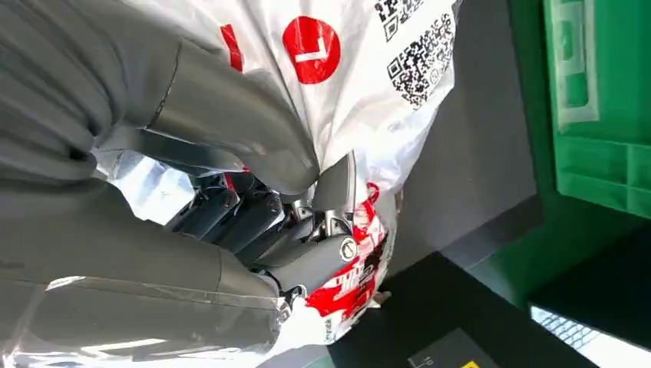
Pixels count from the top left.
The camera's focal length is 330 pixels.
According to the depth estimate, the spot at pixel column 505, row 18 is 32.6 cm from the camera.
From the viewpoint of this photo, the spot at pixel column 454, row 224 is 39.6 cm away.
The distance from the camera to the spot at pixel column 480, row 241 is 42.5 cm.
